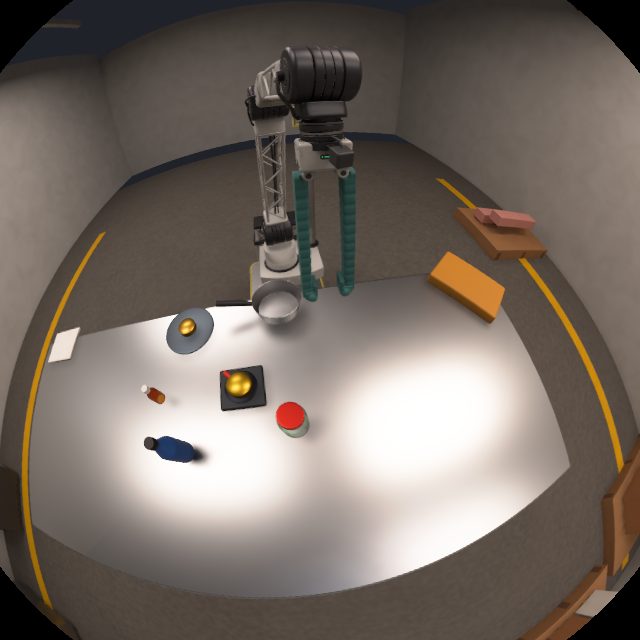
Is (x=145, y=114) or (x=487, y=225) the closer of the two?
(x=487, y=225)

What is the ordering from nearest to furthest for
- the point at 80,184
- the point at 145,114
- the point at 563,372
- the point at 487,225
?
the point at 563,372 < the point at 487,225 < the point at 80,184 < the point at 145,114

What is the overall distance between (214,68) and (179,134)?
211.4 centimetres

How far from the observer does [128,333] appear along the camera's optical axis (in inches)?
31.09

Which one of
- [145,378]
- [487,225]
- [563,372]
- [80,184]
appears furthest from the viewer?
[80,184]

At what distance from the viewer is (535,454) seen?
0.50 m

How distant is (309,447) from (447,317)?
2.143 ft

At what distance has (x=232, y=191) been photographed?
10.605ft

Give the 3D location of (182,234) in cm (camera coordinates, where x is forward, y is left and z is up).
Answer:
(261.8, 174.2, 108.3)

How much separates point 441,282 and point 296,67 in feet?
2.85

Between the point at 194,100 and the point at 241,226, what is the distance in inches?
211.16

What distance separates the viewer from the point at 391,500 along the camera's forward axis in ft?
1.62

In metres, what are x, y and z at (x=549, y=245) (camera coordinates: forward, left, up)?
(2.408, -3.492, 1.134)

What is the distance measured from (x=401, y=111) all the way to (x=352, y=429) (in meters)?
8.08

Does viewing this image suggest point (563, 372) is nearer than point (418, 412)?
No

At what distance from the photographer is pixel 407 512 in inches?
18.47

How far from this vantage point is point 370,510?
18.95 inches

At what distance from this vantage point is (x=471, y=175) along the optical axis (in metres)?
3.65

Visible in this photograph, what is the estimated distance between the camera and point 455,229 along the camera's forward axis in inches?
103.41

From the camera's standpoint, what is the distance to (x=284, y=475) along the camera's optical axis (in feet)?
1.77

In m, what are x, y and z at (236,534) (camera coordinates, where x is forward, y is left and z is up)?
(0.435, 0.218, -0.561)

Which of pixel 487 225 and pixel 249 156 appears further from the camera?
pixel 249 156

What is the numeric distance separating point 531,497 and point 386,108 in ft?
27.28
